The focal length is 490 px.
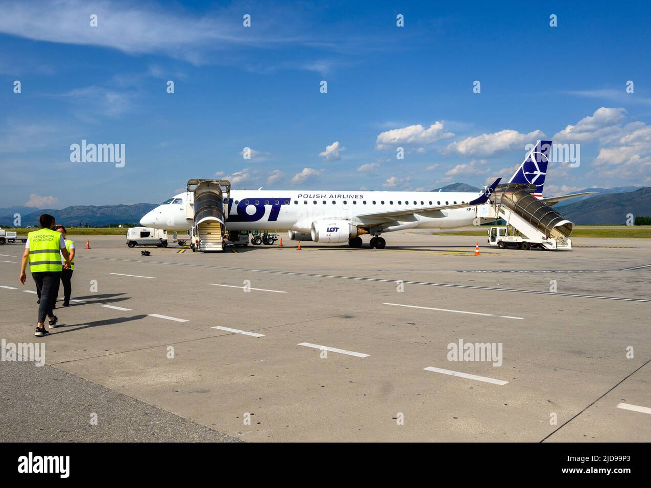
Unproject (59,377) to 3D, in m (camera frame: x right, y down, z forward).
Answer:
(-3.18, 1.60, 5.79)

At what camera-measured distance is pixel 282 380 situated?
577 centimetres

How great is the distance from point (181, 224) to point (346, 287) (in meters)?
20.7

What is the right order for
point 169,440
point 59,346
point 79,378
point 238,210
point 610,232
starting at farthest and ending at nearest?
point 610,232
point 238,210
point 59,346
point 79,378
point 169,440

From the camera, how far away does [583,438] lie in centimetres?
414

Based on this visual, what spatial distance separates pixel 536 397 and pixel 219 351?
4238mm

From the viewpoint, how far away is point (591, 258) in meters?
25.0

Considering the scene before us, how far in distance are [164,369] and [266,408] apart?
194cm

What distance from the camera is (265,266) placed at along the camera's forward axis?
2073 cm

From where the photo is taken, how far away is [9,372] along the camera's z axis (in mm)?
6017

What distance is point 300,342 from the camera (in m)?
7.59

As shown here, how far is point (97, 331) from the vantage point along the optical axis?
27.9 ft

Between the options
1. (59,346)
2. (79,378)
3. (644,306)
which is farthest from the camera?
(644,306)

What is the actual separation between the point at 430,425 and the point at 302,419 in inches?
46.4

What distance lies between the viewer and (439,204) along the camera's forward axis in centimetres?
3618

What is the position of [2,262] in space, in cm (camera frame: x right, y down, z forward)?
(-1553, 90, 2327)

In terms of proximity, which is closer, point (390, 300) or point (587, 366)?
point (587, 366)

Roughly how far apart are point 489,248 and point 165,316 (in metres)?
29.2

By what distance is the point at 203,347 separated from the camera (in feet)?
24.0

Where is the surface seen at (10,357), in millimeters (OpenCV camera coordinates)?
(-4352, 1572, 6699)

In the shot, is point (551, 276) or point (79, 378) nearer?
point (79, 378)

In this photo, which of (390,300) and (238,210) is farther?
(238,210)

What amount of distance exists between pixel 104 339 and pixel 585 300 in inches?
421
